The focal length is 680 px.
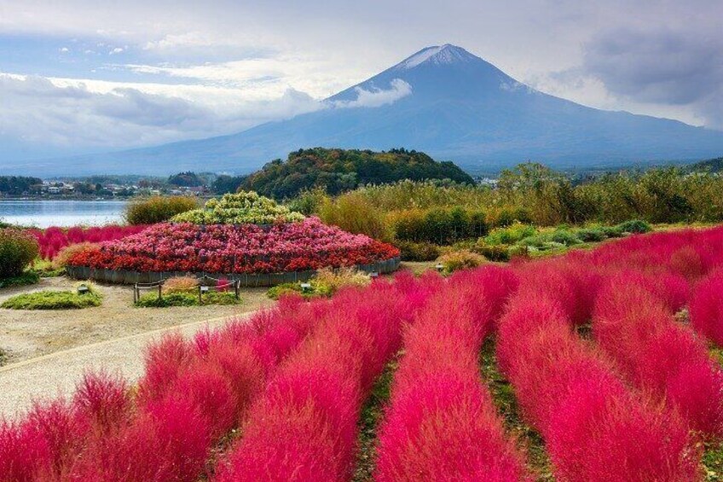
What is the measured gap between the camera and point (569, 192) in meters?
26.2

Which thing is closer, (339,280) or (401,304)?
(401,304)

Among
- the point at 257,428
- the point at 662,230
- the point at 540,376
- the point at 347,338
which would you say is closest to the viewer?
the point at 257,428

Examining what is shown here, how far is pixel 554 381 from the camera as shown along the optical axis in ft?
14.3

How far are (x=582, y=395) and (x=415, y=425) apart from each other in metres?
0.96

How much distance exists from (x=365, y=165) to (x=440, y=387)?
4654 centimetres

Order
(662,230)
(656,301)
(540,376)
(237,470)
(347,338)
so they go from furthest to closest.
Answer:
1. (662,230)
2. (656,301)
3. (347,338)
4. (540,376)
5. (237,470)

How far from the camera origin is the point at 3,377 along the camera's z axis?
280 inches

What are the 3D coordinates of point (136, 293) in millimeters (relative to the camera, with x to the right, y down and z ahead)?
(-4088, 962, 12414)

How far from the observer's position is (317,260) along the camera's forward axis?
1524 cm

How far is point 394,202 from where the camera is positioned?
2764cm

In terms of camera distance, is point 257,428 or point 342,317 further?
point 342,317

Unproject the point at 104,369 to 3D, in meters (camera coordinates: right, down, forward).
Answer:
(-2.57, 1.29, 6.82)

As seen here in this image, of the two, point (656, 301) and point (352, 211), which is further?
point (352, 211)

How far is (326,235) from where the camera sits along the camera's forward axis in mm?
17125

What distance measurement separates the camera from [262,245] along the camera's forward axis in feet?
52.3

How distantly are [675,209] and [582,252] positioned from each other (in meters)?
13.3

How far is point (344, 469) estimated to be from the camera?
12.4 ft

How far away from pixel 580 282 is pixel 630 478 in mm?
5801

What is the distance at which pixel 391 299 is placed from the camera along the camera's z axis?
8281 mm

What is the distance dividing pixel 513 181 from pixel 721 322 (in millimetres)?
25600

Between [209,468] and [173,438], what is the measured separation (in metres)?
0.74

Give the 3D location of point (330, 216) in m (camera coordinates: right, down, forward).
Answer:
(-0.97, -0.77, 21.20)
